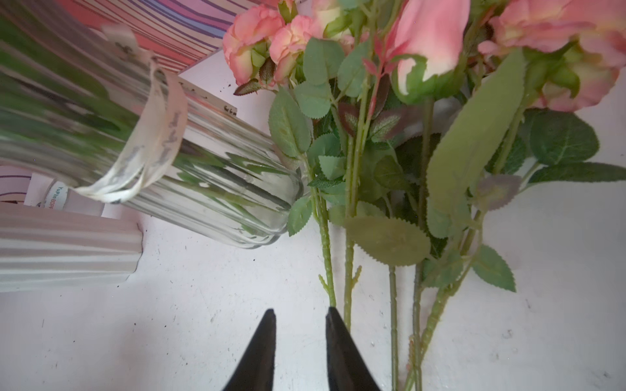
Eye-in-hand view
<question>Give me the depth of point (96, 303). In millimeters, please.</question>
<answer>Maybe 321 mm.</answer>
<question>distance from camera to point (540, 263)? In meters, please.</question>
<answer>Roughly 0.142 m from the viewpoint.</answer>
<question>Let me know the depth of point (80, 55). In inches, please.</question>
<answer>3.2 in from the camera.</answer>
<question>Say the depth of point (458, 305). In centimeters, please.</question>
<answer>It's roughly 15.3 cm from the lens.</answer>
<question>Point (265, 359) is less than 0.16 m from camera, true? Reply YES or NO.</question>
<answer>YES</answer>
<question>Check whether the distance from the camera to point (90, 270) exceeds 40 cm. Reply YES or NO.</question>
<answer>NO</answer>
